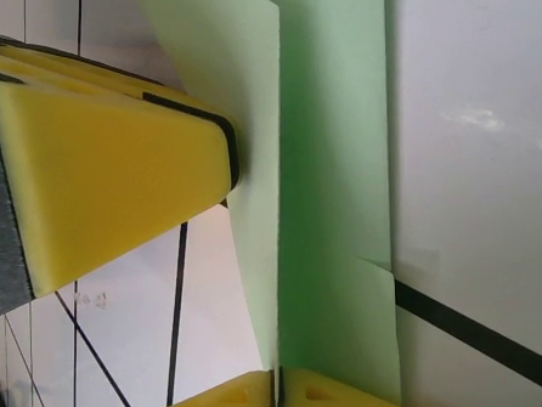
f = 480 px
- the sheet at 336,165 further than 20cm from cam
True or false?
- False.
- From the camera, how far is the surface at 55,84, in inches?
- Around 3.3in.
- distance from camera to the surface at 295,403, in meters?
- Close to 0.074m.
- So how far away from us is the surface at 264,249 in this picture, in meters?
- Looks like 0.099m.
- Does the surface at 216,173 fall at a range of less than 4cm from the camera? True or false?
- False.
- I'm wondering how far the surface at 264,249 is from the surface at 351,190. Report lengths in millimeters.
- ~25mm
